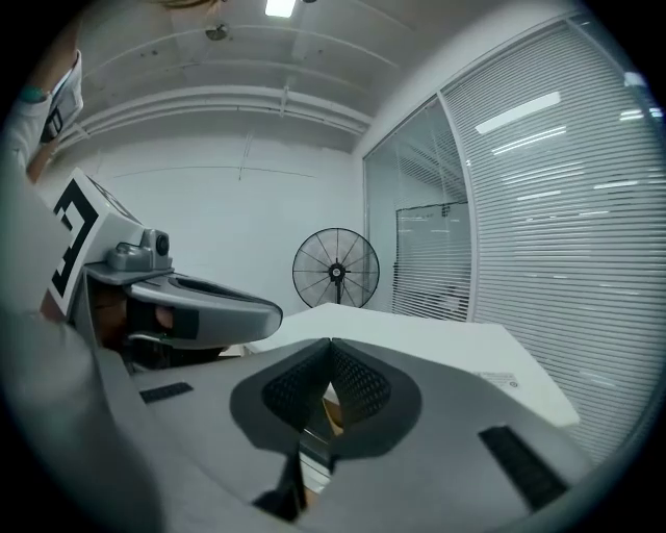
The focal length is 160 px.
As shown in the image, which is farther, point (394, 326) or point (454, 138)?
point (454, 138)

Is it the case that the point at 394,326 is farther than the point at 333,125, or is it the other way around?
the point at 333,125

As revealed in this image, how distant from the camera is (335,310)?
0.357 metres

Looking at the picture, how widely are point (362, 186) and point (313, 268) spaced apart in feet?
3.613

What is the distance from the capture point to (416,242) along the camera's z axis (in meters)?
1.119

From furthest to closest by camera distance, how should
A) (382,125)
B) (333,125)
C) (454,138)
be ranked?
(333,125)
(382,125)
(454,138)

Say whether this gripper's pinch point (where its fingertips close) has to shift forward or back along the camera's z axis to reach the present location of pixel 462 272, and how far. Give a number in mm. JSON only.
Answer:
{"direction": "forward", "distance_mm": 661}

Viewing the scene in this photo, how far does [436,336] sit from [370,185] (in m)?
1.759

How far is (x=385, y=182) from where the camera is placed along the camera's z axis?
4.611 ft

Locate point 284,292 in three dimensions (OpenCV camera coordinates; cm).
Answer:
(-54.2, 30.0, 165.4)

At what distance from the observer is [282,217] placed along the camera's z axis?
165.2cm

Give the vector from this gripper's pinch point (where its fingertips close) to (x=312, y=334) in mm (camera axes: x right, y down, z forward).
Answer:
(-27, 57, 126)

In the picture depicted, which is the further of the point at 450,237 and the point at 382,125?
the point at 382,125

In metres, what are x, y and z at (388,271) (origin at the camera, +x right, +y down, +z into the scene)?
(0.529, 0.064, 1.471)

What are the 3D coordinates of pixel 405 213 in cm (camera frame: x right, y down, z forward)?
(59.2, -42.2, 120.5)

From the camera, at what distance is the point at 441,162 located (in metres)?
0.816

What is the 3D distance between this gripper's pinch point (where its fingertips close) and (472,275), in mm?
944

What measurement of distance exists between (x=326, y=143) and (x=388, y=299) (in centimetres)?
213.6

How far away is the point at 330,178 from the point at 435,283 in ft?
5.576

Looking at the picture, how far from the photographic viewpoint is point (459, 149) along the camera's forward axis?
0.650m

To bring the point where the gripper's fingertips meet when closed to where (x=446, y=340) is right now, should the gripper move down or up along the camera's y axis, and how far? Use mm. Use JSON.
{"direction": "down", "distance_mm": 63}

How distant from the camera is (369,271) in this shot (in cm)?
145.3

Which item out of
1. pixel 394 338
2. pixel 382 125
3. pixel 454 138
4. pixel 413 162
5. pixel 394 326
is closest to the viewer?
pixel 394 338

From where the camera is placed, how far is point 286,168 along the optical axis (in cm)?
165.4

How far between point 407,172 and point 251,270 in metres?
1.741

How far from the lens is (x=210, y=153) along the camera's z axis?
1.290m

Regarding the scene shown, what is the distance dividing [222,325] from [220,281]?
1732 mm
